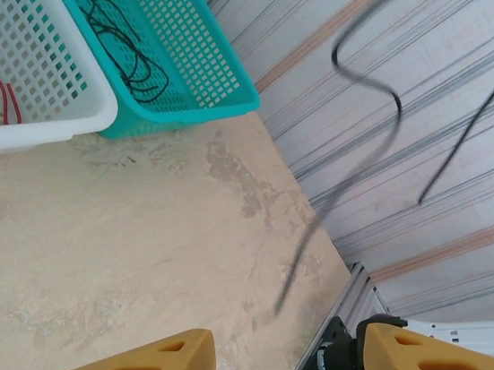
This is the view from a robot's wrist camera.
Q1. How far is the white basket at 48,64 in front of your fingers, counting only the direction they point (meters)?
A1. 0.297

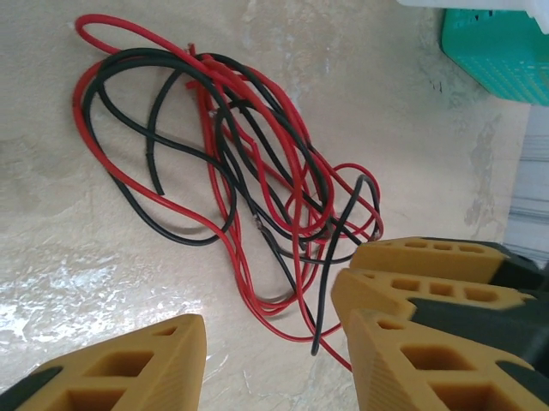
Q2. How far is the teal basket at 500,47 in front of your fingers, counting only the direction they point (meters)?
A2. 0.244

